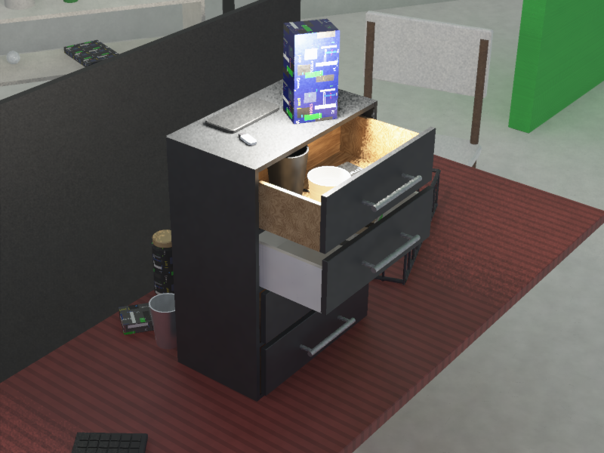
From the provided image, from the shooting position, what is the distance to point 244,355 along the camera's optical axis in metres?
2.096

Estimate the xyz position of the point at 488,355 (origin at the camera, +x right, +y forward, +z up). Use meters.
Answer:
(0.576, 3.400, -0.399)

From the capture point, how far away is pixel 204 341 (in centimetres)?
215.5

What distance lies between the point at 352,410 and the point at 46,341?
3.259 feet

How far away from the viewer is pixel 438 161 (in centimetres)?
303.7

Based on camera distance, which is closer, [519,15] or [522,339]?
[522,339]

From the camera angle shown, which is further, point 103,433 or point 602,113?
point 602,113

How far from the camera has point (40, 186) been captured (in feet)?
8.485

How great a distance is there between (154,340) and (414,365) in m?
0.542

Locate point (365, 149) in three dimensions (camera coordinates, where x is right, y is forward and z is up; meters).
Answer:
(0.126, 2.176, 0.151)

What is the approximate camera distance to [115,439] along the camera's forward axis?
78.92 inches

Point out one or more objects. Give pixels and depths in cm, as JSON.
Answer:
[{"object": "plug", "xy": [248, 139], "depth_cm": 196.5}, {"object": "cup", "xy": [164, 320], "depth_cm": 222.7}]

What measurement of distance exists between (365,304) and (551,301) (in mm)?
1494

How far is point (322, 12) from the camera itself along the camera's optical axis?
19.898 feet

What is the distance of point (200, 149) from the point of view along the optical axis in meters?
1.944

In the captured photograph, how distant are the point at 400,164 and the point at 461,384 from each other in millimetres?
1436

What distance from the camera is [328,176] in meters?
1.986

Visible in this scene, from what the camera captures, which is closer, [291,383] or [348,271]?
[348,271]
